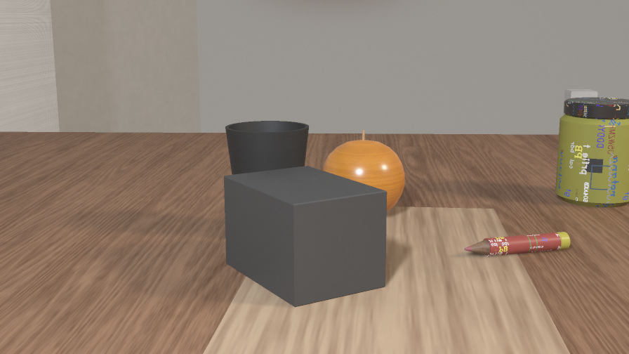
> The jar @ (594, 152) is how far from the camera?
77.2 cm
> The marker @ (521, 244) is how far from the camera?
62.7 cm
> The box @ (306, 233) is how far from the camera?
51.3 cm
